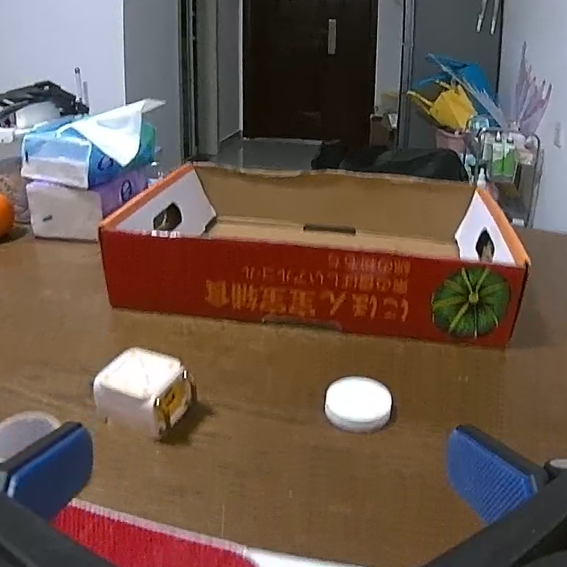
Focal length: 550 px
[request] Judging by the image, how wide do you think the white round lid at pixel (357, 404) is? I need it in m.
[reply] 0.040 meters.
[request] Which of the orange cardboard box at pixel (378, 255) and the white round lid at pixel (357, 404) is at the greater distance from the camera?
[reply] The orange cardboard box.
[request] Measure how far the white round lid at pixel (357, 404) and the orange cardboard box at pixel (378, 255) are from each other. I need it in m.
[reply] 0.110 meters.
